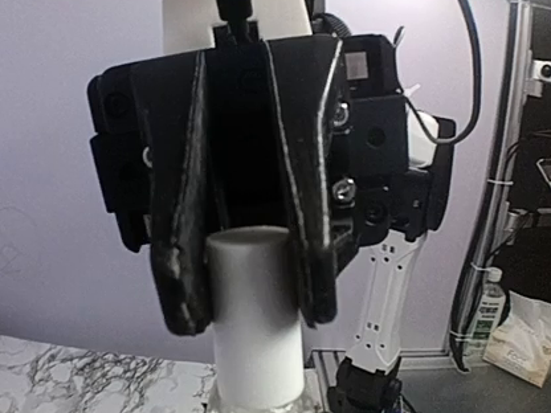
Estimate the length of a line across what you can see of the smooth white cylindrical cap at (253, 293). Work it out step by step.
True size ≈ 3.2 cm
Endpoints: (248, 228), (263, 408)
Size in pixels = sqrt((263 - 248)^2 + (408 - 228)^2) = 181 px
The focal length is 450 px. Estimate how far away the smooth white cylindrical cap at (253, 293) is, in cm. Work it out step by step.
Distance = focal length * true size / size in pixels = 450 * 3.2 / 181 = 8.0 cm
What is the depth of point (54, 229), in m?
0.744
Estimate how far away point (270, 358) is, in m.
0.073
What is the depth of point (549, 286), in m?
0.778
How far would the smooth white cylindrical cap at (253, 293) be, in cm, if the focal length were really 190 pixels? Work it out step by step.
Distance = focal length * true size / size in pixels = 190 * 3.2 / 181 = 3.4 cm
